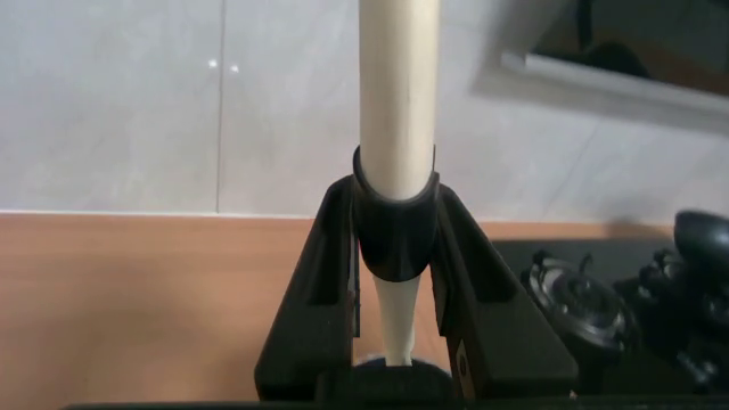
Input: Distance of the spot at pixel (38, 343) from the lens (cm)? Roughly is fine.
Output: 41 cm.
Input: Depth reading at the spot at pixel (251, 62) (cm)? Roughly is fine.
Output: 55 cm.
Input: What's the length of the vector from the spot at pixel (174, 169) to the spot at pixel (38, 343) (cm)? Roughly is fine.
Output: 30 cm.
